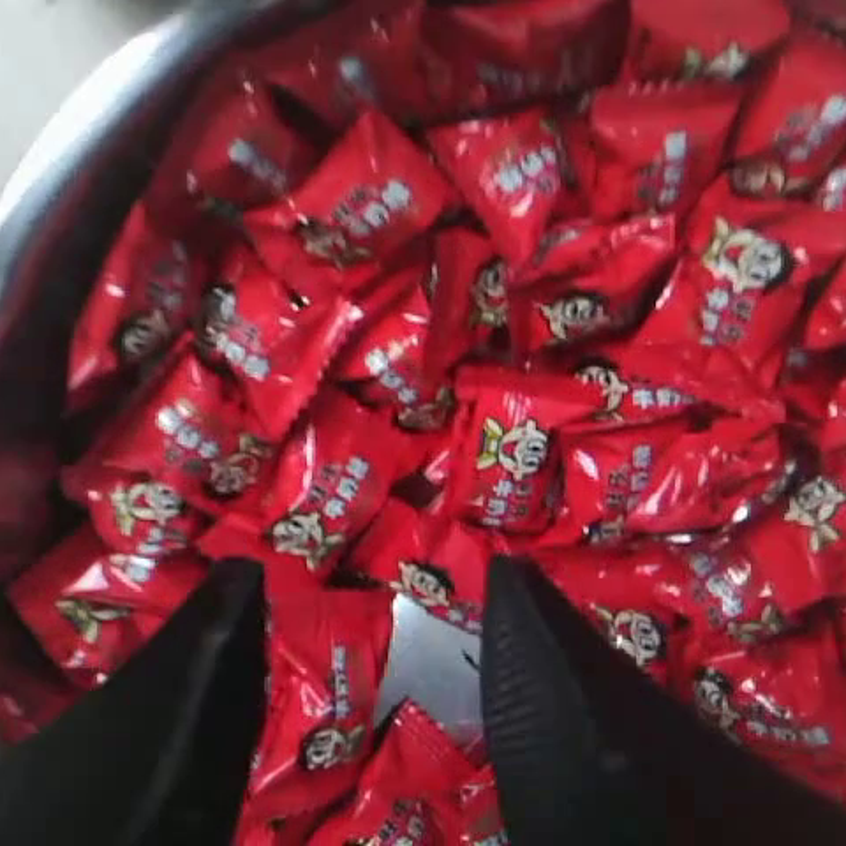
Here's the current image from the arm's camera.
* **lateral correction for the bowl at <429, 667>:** 12 millimetres to the right
